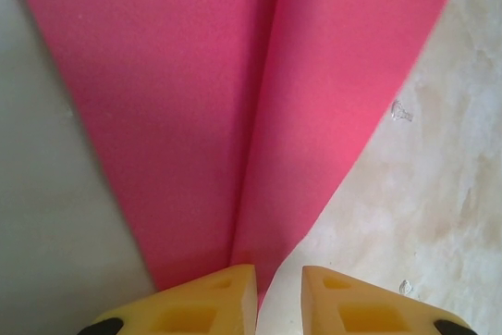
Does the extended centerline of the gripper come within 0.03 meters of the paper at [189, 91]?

No

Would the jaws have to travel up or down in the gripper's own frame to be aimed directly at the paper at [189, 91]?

Up

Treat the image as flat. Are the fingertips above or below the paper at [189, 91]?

Below

